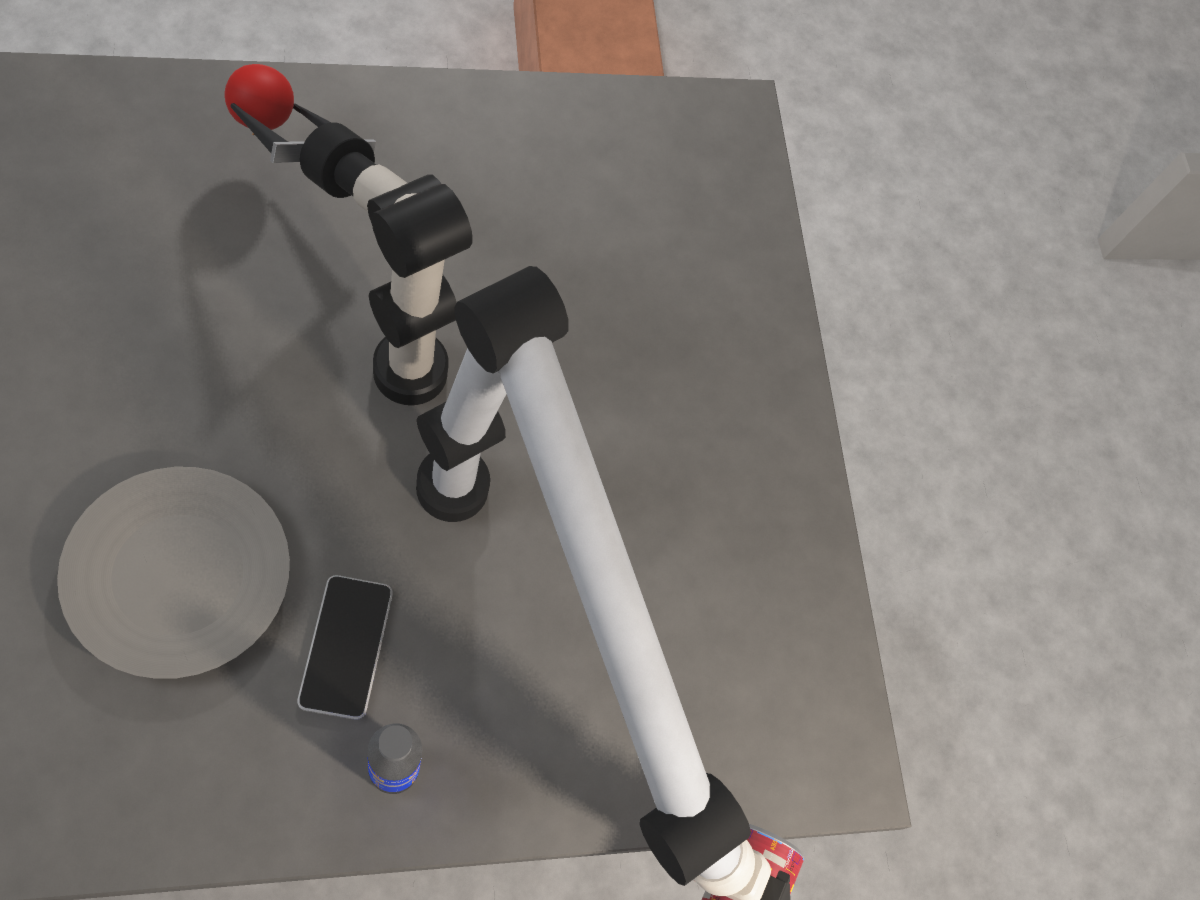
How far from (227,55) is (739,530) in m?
1.77

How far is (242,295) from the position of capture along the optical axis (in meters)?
1.42

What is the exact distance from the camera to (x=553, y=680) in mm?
1304

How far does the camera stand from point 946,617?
7.691 feet

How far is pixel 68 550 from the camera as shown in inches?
49.43

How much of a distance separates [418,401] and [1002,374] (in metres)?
1.60

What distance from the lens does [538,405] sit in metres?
0.94

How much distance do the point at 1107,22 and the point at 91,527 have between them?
2.79 m

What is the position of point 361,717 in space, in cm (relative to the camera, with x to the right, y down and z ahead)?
(-24.4, 27.4, 125.0)

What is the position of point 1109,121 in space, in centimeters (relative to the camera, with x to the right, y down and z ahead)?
(122.1, -78.7, 292.8)

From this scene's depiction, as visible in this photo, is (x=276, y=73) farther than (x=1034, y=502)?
No

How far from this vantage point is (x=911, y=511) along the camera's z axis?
7.949 feet

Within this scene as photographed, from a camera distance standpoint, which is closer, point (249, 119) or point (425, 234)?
point (425, 234)

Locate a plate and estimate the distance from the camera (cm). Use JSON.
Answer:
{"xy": [173, 572], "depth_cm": 128.0}

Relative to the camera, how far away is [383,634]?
1287 mm

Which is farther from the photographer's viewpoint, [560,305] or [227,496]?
[227,496]

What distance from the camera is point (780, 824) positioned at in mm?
1283

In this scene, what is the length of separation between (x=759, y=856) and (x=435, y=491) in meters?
0.52
